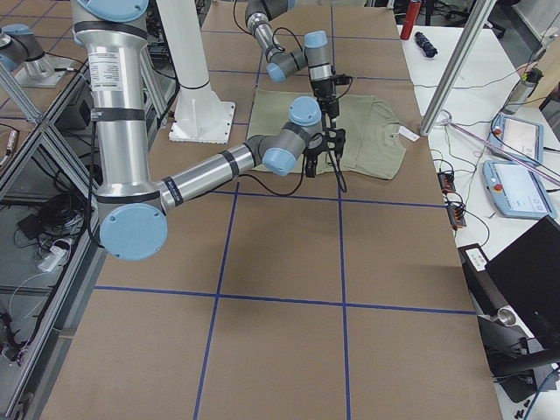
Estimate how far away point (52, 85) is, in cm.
165.8
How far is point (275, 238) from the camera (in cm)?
113.7
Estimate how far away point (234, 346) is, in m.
0.935
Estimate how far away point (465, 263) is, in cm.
111.2
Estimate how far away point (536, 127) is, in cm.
159.7
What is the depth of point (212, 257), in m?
1.096
